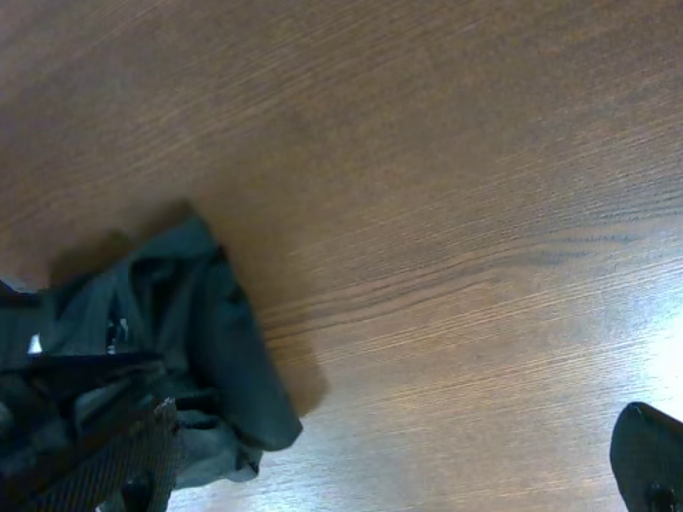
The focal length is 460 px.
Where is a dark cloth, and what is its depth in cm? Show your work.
Position in the image: (165, 306)
Edges: (116, 265), (218, 476)
Size in pixels = √((218 − 116)² + (476 − 265)²) = 234 px
Real size ≈ 19.2 cm
Depth = focal length × real size / size in pixels = 460 × 19.2 / 234 = 37.7 cm
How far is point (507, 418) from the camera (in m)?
0.364
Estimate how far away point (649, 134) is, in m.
0.296
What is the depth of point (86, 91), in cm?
36.9
